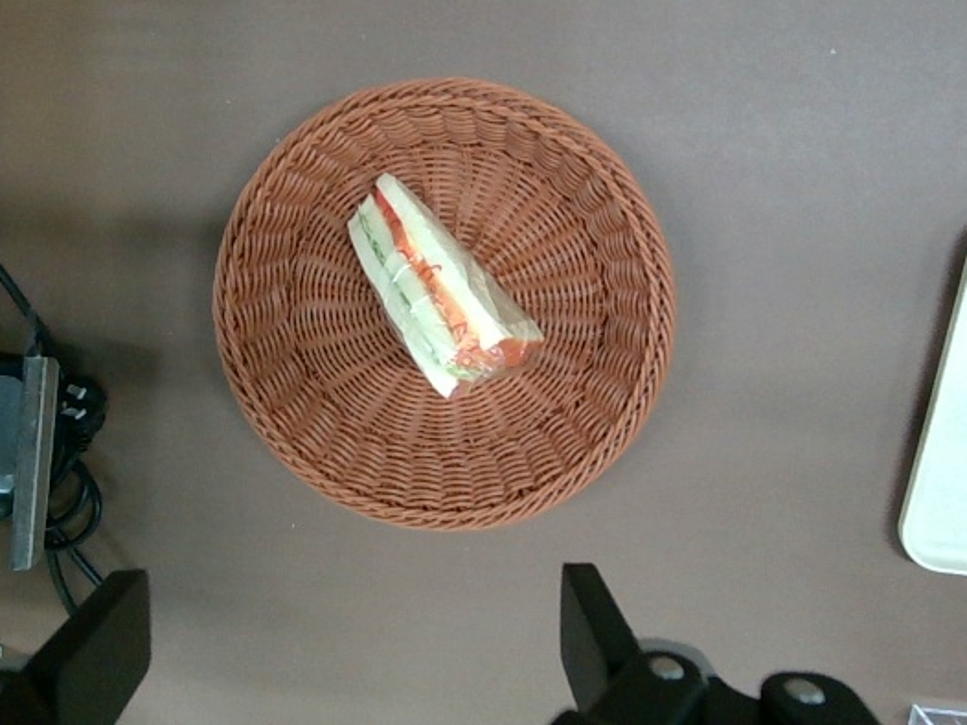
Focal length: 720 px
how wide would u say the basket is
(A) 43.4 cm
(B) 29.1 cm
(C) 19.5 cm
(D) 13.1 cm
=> (B) 29.1 cm
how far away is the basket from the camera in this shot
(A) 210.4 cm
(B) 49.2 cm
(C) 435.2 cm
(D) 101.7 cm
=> (B) 49.2 cm
